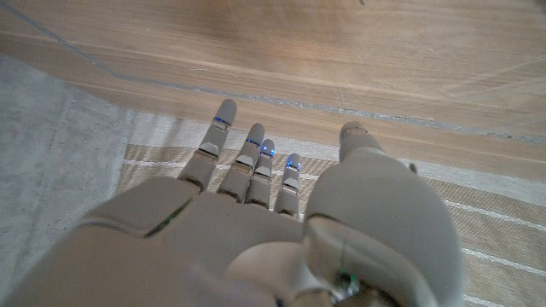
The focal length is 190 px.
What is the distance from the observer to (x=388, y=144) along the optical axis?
1.470ft

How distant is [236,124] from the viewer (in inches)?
21.05

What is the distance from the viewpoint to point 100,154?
1.866 ft

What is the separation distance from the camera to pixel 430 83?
20.2 centimetres

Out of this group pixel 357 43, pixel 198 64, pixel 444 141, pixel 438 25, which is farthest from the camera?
pixel 444 141

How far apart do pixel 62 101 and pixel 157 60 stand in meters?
0.40

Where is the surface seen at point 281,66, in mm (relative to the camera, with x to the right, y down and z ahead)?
(7, -103, 225)

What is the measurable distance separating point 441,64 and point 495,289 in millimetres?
662

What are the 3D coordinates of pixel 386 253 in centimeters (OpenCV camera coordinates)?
(2.7, 2.1, 4.6)

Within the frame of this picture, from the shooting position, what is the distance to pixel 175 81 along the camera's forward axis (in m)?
0.33

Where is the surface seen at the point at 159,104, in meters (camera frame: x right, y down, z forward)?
(-0.307, -0.135, 0.496)

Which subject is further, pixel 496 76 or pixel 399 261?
pixel 496 76

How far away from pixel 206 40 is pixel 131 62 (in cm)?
17.1

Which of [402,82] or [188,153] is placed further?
[188,153]

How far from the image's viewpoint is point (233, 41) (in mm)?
197

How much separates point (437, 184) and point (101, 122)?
3.230ft

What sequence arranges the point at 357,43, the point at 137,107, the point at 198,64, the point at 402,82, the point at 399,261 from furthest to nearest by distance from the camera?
the point at 137,107 > the point at 198,64 > the point at 402,82 > the point at 357,43 > the point at 399,261

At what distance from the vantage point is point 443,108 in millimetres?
246

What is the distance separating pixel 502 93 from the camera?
0.644ft

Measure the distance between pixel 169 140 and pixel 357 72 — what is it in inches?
23.42

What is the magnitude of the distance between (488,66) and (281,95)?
22.3cm

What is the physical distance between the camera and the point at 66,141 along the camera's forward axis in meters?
0.48

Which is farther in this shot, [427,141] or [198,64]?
[427,141]
